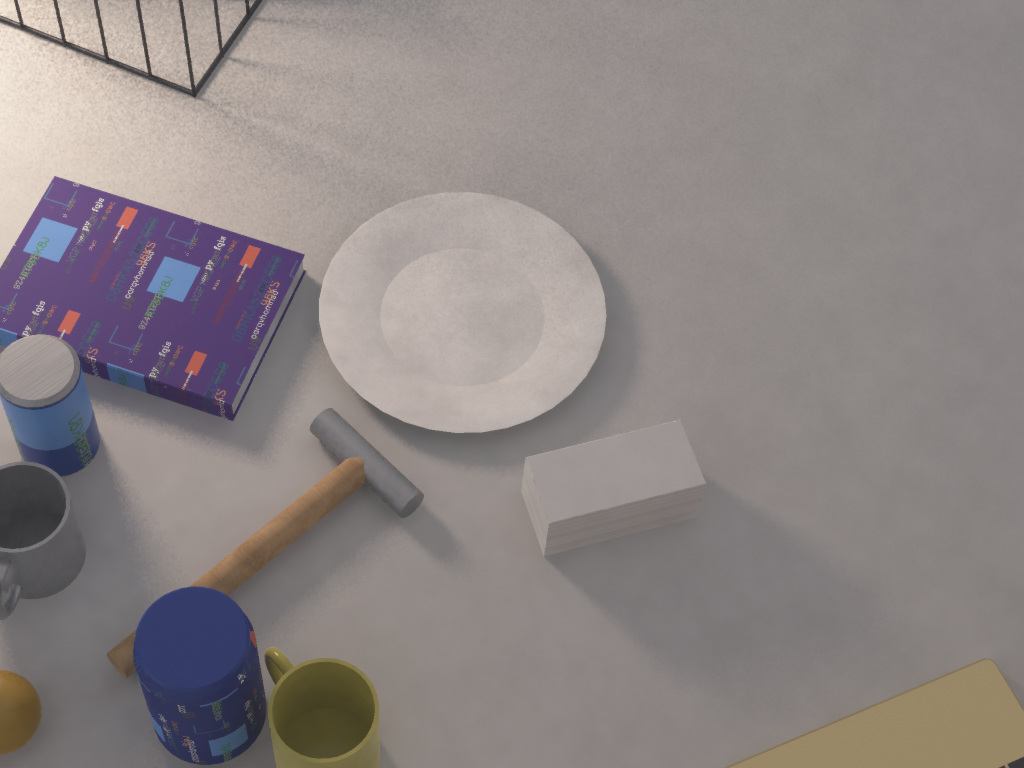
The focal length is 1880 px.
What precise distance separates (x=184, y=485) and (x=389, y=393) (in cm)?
18.6

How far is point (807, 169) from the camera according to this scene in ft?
5.733

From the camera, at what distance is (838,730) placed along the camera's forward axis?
1453 millimetres

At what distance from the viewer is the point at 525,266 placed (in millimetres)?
1668

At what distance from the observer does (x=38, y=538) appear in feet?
4.955

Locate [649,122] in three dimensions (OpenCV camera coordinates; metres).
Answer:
(0.129, -0.246, 1.766)

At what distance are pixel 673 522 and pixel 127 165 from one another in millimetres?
597

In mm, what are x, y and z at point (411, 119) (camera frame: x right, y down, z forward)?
(-94, -247, 1754)

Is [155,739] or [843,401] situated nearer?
[155,739]

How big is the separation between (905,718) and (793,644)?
0.104 metres

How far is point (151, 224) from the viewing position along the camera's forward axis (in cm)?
164.7

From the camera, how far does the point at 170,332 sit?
1591mm

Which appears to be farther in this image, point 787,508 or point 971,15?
point 971,15

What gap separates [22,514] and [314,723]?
11.76 inches

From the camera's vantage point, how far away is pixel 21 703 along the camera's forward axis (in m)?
1.389

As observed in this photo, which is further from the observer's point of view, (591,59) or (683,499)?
(591,59)

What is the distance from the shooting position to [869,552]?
5.073ft
